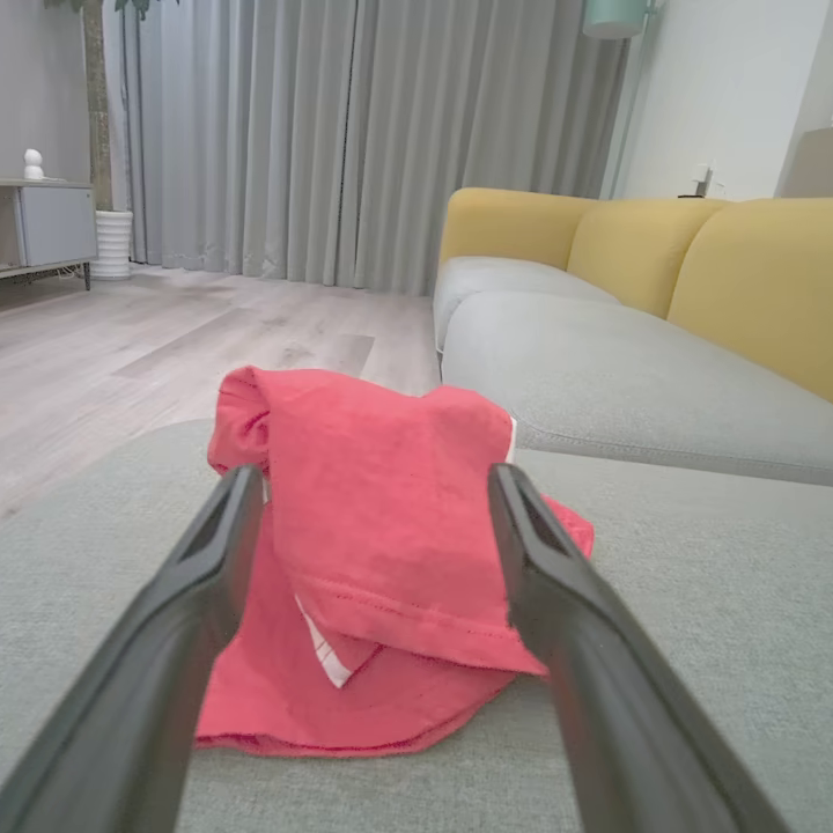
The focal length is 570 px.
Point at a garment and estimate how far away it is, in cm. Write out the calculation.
Location: (376, 551)
Edges: (368, 755), (383, 389)
Size in the image = √((383 − 368)² + (755 − 389)²) = 366 px
Actual size ≈ 15.3 cm
Depth = focal length × actual size / size in the image = 570 × 15.3 / 366 = 23.8 cm
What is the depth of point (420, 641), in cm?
21.6
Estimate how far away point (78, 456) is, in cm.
120.4
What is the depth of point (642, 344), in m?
1.00
